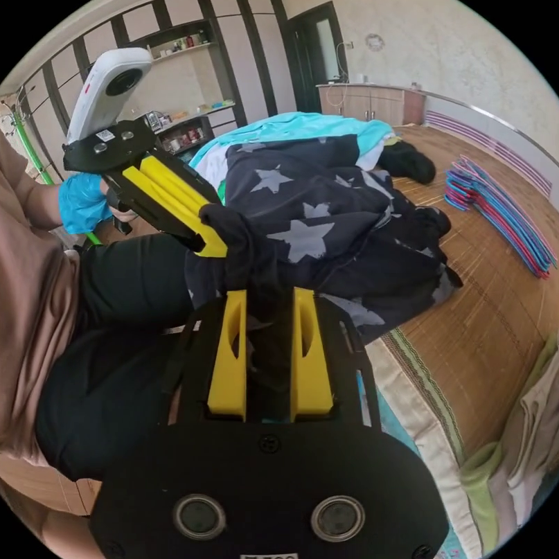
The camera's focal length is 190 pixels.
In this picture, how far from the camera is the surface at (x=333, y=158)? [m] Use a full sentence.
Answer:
From the viewpoint of this photo, the surface at (x=333, y=158) is 0.388 metres away.
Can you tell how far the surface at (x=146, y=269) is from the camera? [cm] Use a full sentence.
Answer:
The surface at (x=146, y=269) has a depth from the camera of 27.4 centimetres.
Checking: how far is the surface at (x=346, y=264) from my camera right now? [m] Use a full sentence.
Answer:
The surface at (x=346, y=264) is at a depth of 0.246 metres.
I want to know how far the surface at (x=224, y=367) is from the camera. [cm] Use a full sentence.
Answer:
The distance from the camera to the surface at (x=224, y=367) is 6.7 centimetres.
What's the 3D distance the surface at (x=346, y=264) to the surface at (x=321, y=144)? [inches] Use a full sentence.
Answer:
The surface at (x=346, y=264) and the surface at (x=321, y=144) sit about 12.7 inches from each other.
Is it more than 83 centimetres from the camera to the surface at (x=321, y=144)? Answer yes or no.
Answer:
No
